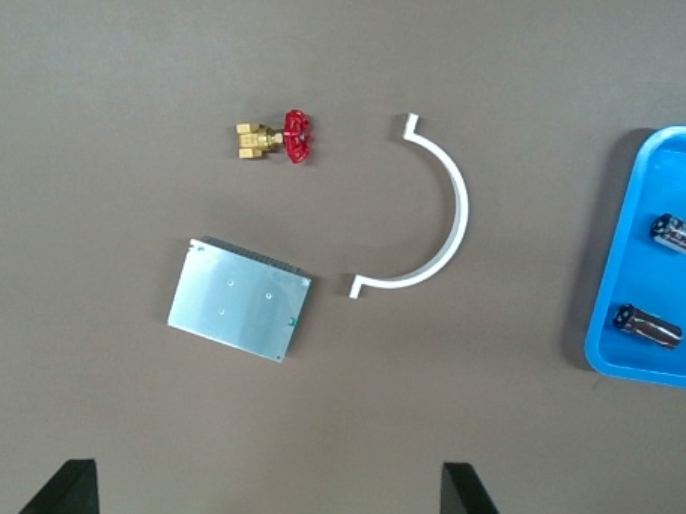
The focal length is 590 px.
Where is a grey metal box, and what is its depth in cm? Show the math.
Position in the image: (238, 298)
Edges: (181, 278), (298, 317)
Apparent size = √((298 - 181)² + (317 - 278)²) = 123 px
Physical size ≈ 12.8 cm
Distance = focal length × physical size / apparent size = 590 × 12.8 / 123 = 61.4 cm
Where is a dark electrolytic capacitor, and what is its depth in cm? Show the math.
Position in the image: (634, 320)
Edges: (617, 312), (679, 342)
Apparent size = √((679 - 617)² + (342 - 312)²) = 69 px
Physical size ≈ 7.0 cm
Distance = focal length × physical size / apparent size = 590 × 7.0 / 69 = 59.9 cm
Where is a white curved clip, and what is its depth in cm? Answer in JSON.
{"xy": [459, 226], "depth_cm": 59.6}
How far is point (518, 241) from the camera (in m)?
0.620
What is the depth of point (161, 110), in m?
0.606
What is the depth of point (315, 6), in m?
0.576
